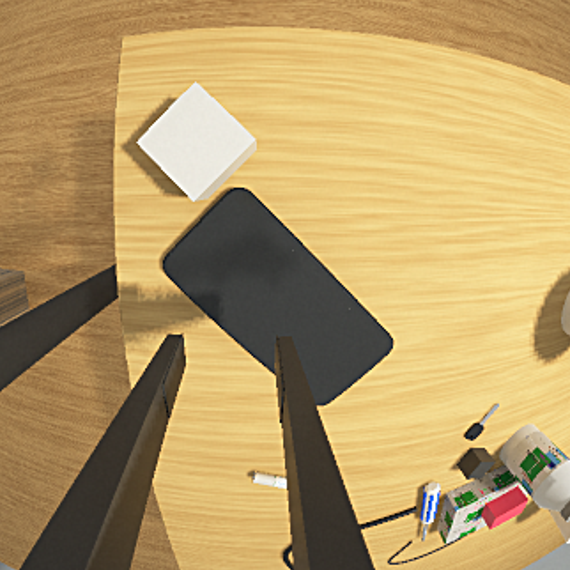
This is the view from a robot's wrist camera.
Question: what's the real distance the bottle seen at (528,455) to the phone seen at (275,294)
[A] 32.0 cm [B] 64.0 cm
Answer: A

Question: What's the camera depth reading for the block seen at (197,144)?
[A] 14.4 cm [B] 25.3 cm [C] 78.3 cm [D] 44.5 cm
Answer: A

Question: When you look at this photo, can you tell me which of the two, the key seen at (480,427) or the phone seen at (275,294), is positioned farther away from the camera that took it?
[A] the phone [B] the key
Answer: B

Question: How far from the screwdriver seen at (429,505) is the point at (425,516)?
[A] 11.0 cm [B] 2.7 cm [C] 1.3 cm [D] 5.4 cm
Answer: B

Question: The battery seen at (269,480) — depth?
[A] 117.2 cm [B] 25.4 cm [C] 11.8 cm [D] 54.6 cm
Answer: B

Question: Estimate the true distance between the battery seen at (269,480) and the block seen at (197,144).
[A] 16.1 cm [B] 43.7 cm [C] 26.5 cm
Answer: C

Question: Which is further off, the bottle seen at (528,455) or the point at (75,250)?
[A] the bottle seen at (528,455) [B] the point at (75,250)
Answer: B

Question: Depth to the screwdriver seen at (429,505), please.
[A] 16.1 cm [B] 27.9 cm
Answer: B

